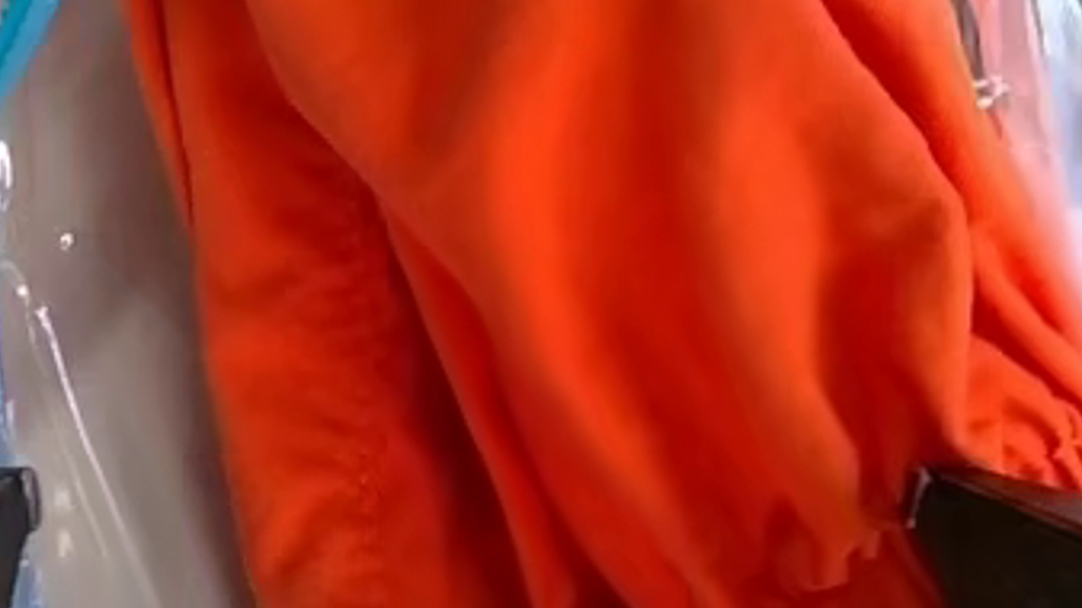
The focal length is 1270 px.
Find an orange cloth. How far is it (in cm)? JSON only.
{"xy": [619, 244], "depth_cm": 10.2}
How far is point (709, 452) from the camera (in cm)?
10.3
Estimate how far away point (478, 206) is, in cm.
9.9
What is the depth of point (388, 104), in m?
0.10
